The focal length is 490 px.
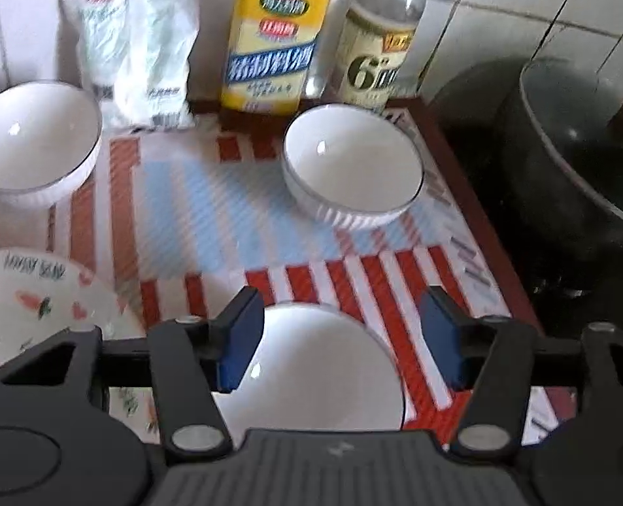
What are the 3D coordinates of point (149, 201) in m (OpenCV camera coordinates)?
(-0.134, -0.040, 0.386)

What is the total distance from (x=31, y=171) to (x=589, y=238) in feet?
1.636

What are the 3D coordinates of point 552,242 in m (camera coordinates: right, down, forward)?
(0.233, -0.005, 0.431)

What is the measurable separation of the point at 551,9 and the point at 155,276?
1.677 feet

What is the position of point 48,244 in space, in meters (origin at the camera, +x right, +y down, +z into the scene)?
(-0.207, 0.000, 0.344)

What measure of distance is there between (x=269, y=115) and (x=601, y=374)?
1.302ft

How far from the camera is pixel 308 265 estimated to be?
1.287 feet

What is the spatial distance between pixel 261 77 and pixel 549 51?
1.281 ft

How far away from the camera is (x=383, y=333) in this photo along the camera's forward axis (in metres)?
0.375

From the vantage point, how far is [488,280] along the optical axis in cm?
42.4

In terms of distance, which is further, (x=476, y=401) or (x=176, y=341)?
(x=176, y=341)

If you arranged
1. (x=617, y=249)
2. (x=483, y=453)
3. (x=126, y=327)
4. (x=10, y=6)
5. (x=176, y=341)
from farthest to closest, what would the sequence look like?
(x=617, y=249) > (x=10, y=6) > (x=126, y=327) > (x=176, y=341) > (x=483, y=453)

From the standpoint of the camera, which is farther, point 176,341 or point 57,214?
point 57,214

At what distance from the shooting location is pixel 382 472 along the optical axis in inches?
2.26

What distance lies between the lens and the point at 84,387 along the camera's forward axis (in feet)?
0.244

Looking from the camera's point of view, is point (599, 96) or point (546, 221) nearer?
point (546, 221)

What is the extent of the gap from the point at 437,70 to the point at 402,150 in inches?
7.04

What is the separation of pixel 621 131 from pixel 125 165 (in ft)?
1.560

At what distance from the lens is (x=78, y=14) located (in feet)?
1.086

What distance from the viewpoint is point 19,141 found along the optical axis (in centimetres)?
34.8

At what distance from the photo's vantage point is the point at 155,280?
0.354m

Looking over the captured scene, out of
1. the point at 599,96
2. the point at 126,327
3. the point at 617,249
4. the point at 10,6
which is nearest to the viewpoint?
the point at 126,327

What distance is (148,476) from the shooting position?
0.056 m
